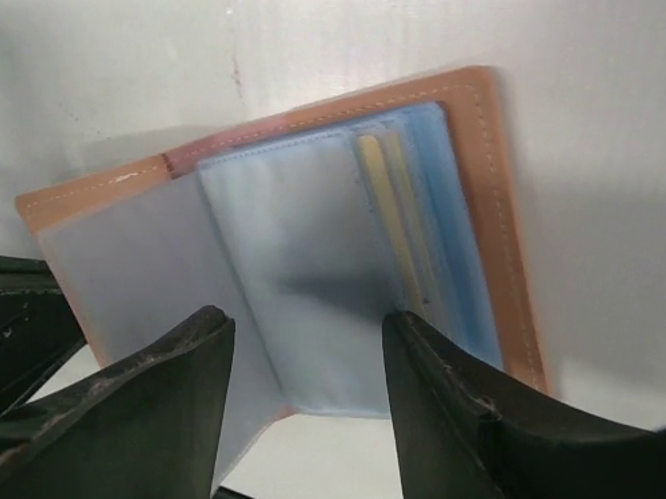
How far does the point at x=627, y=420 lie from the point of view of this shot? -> Around 15.5cm.
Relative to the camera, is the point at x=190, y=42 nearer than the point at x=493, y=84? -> No.
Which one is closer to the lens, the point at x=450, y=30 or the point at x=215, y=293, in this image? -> The point at x=450, y=30.
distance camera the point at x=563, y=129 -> Around 12.7cm.
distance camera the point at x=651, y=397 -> Around 14.9cm.
